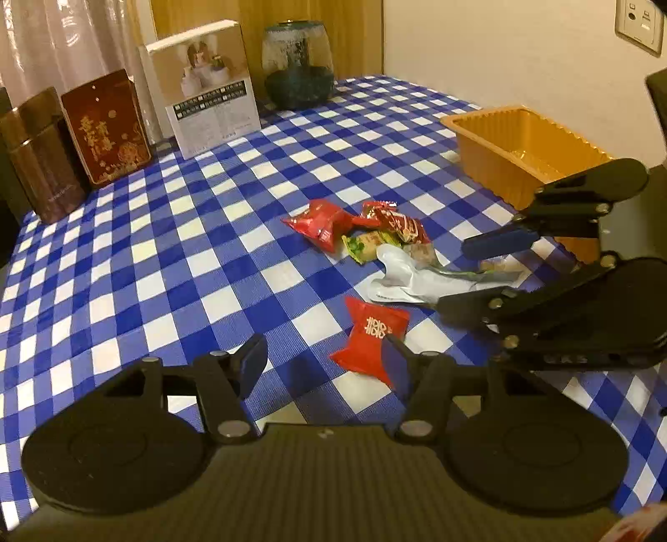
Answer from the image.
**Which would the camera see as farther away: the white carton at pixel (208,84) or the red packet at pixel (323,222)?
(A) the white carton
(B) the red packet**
(A) the white carton

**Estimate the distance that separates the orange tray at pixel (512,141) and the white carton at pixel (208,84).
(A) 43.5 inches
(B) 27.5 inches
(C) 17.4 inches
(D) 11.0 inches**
(C) 17.4 inches

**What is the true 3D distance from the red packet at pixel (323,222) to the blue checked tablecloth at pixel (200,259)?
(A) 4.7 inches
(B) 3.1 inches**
(A) 4.7 inches

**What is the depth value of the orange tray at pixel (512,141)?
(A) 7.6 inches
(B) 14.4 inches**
(B) 14.4 inches

